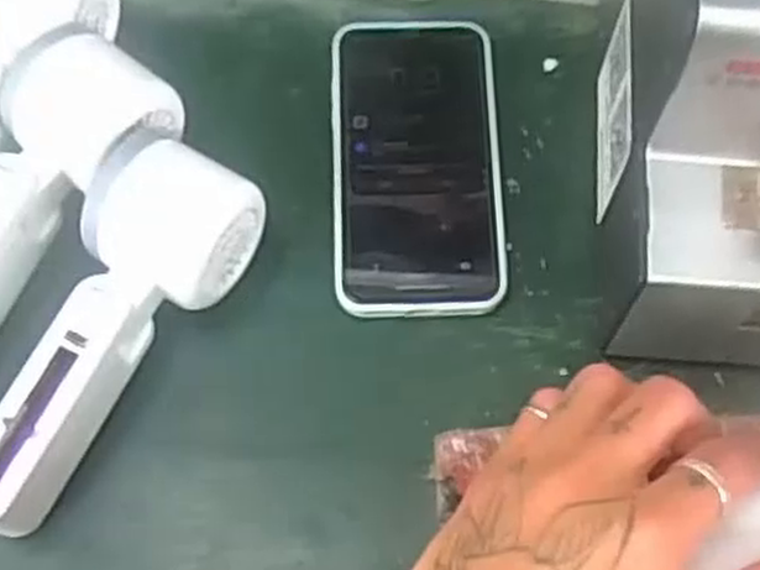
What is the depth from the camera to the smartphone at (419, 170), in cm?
43.5
